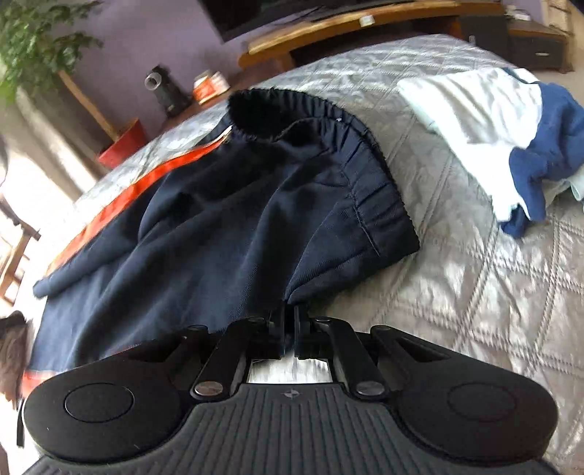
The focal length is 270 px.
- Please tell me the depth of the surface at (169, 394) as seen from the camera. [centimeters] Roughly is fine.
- I'd estimate 5 cm.
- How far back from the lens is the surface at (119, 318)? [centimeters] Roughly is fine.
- Somewhere near 21 cm.
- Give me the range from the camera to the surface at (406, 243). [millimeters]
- 170 mm from the camera.
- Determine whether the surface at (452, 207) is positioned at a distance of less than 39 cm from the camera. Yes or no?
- Yes
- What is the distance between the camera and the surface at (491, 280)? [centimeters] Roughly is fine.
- About 15 cm.
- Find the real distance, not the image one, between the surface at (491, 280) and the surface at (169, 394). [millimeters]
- It's about 194 mm.
